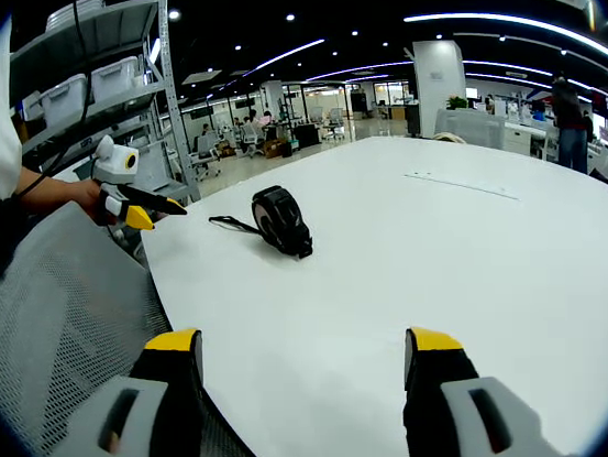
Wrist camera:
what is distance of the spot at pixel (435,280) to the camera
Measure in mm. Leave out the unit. 230
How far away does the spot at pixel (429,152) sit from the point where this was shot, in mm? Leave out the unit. 735
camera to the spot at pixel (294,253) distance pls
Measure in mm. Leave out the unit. 317
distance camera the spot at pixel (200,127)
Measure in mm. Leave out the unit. 4921
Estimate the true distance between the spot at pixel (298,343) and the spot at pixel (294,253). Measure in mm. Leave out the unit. 139
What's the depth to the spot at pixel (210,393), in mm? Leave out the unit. 154
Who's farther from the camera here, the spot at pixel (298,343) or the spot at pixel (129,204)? spot at pixel (129,204)
